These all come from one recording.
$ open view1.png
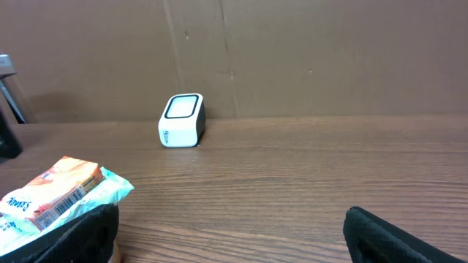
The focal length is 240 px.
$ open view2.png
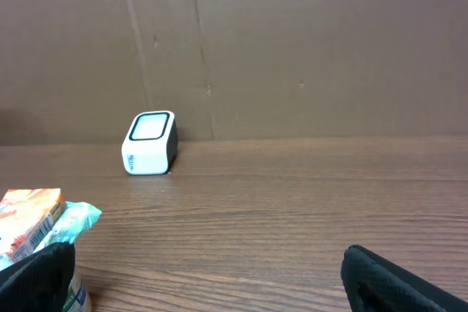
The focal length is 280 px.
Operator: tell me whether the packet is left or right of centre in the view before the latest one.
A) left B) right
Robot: A
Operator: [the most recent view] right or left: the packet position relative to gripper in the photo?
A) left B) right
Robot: A
